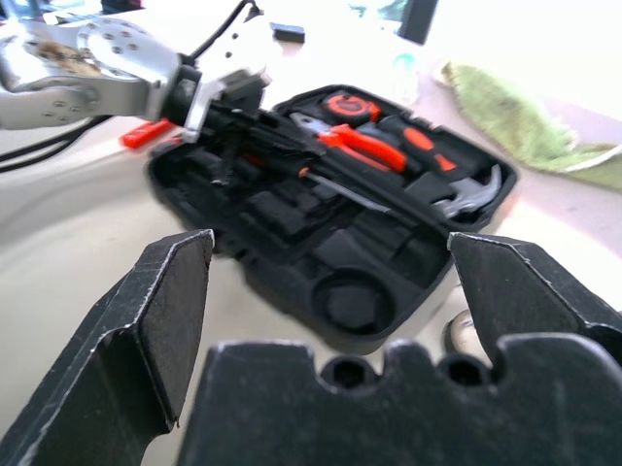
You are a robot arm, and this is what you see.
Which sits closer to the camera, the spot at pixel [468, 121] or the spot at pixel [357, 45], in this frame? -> Should be the spot at pixel [468, 121].
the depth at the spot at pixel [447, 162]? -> It's roughly 36.5 cm from the lens.
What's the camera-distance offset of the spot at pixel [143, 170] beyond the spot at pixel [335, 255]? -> The spot at pixel [143, 170] is 7.6 cm farther back.
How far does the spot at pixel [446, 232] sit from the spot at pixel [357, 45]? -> About 46.1 cm.
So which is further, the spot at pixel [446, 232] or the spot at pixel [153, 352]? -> The spot at pixel [446, 232] is farther.
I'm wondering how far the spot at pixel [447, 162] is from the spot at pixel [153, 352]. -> Straight line: 35.3 cm.
